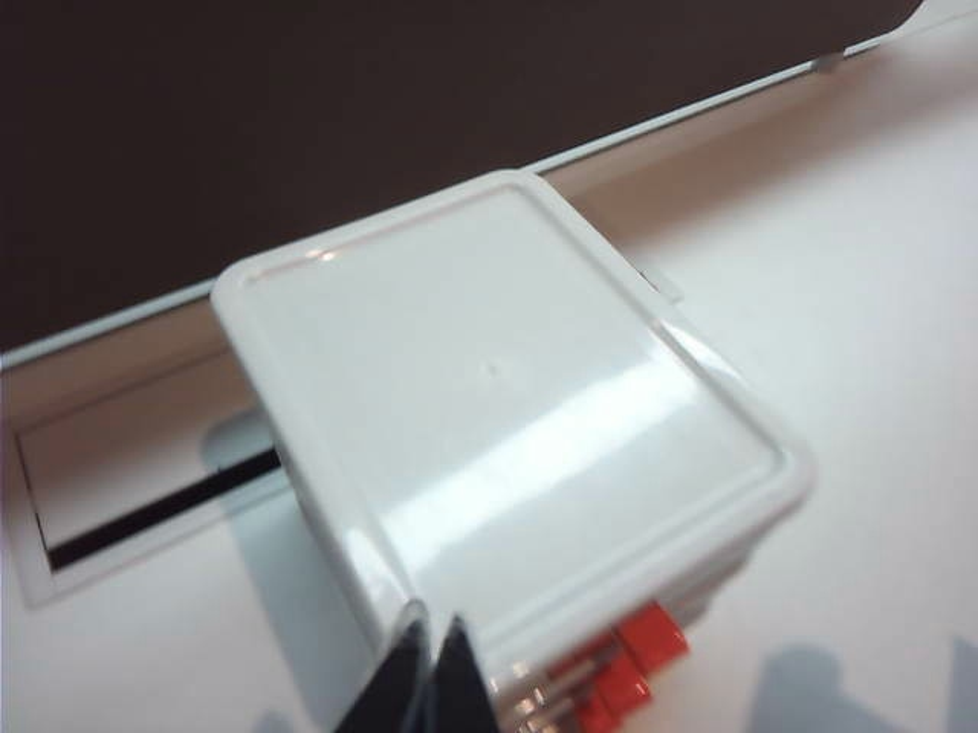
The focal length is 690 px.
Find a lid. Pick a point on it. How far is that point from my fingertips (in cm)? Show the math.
Where the fingertips would meet: pixel (434, 646), depth ~ 9.5 cm
Lid: pixel (517, 449), depth ~ 19.8 cm
Ahead = object depth - fingertip depth = 19.8 - 9.5 = 10.3 cm
Right of the fingertips ~ 1.4 cm
Down from the fingertips ~ -1.4 cm
Total distance = sqrt(ahead**2 + right**2 + down**2) = sqrt(10.3**2 + 1.4**2 + (-1.4)**2) = 10.5 cm
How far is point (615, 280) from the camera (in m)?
0.240
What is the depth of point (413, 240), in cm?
24.8
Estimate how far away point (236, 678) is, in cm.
30.4
